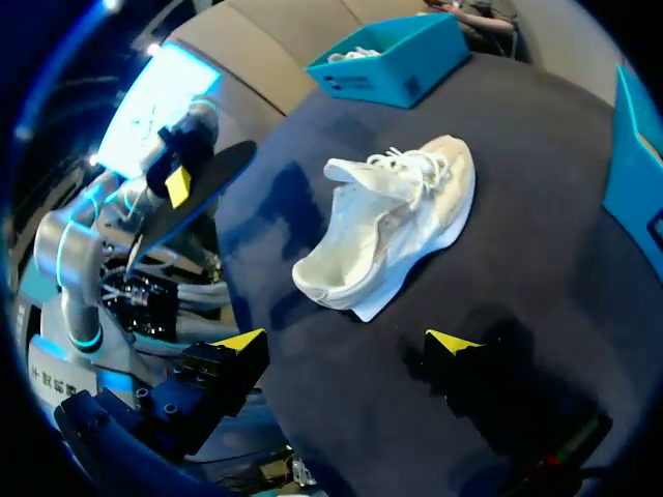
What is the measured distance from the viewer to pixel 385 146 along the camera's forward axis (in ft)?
1.245

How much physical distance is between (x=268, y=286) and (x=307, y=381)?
0.722ft

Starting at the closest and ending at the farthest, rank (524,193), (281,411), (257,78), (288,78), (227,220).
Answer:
(524,193)
(281,411)
(227,220)
(257,78)
(288,78)

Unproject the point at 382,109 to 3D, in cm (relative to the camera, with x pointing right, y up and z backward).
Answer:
(8.6, 34.1, -42.4)

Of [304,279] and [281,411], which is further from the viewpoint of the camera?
[281,411]

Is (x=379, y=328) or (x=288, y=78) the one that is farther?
(x=288, y=78)

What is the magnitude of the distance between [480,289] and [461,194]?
0.115m

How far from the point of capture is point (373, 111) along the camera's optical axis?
43.9cm

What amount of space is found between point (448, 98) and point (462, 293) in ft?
1.258

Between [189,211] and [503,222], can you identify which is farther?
[503,222]

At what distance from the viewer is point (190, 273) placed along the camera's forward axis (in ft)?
7.940

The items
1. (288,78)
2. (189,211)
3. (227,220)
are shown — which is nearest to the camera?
(189,211)

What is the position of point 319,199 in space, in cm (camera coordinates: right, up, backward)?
(-5.5, 11.5, -43.9)

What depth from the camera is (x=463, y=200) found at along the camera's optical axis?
22.7cm

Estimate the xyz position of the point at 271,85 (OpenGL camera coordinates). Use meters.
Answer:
(-0.641, 1.466, -1.383)

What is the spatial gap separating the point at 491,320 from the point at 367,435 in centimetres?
23.1

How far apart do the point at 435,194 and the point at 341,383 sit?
28.9 centimetres

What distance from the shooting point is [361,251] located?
285 mm

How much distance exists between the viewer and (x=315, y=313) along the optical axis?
35.4 centimetres

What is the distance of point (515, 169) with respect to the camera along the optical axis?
225 mm

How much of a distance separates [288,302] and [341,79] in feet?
1.814

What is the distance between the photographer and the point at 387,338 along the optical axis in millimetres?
271

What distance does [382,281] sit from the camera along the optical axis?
242 mm
